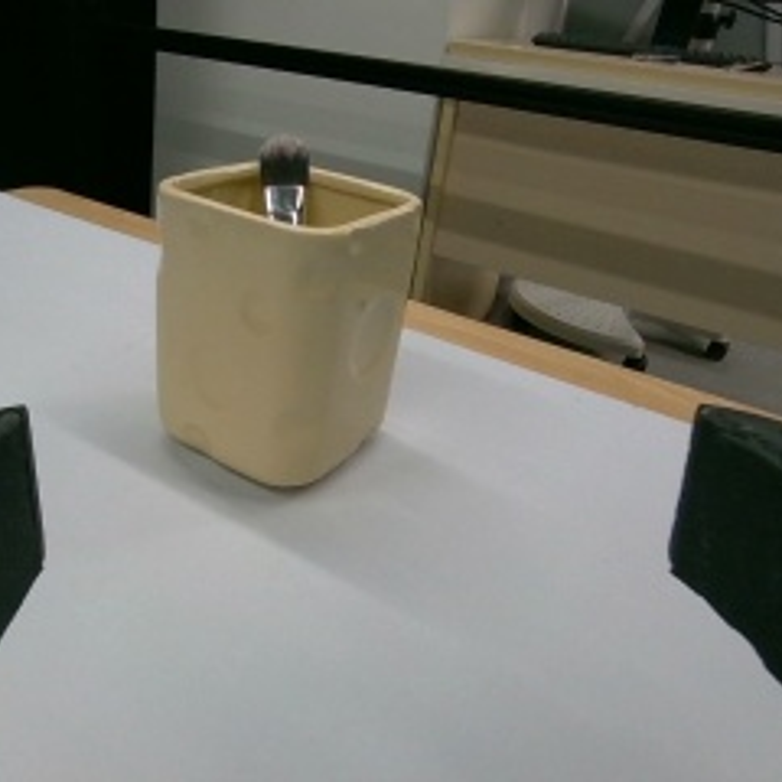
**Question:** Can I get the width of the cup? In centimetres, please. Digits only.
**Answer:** 9.5

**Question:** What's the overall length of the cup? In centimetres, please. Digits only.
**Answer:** 14.2

